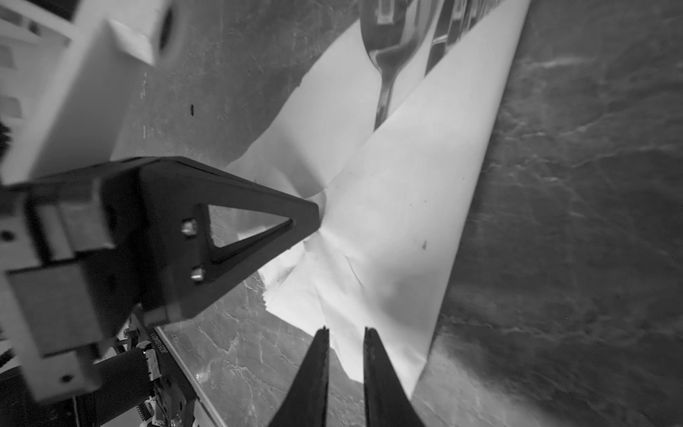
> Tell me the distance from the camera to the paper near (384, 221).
4.5 in.
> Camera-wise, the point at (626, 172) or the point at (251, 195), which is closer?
The point at (626, 172).
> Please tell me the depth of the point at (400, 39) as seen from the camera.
4.3 in.
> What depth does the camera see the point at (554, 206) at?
3.4 in.
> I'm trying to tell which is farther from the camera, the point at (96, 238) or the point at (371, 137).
The point at (371, 137).
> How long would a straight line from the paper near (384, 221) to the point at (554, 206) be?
2.5 in.
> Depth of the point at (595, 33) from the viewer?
3.1 in.
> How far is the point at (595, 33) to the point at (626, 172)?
1.7 in.
